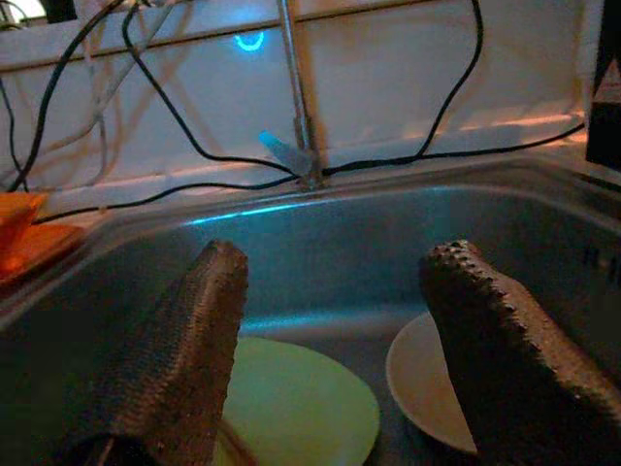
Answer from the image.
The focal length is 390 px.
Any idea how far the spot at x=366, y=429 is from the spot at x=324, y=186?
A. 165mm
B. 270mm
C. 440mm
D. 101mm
B
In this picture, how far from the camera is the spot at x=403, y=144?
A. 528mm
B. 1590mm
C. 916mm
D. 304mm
A
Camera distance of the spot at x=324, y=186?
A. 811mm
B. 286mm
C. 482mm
C
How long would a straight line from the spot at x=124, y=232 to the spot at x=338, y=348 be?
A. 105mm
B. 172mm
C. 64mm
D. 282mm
D
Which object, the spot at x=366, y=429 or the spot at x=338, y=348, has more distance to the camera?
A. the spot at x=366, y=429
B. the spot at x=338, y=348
B
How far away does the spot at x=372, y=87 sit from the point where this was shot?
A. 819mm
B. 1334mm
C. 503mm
C
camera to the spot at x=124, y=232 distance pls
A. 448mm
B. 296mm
A
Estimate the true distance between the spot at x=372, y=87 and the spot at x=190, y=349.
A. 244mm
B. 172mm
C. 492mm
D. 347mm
C
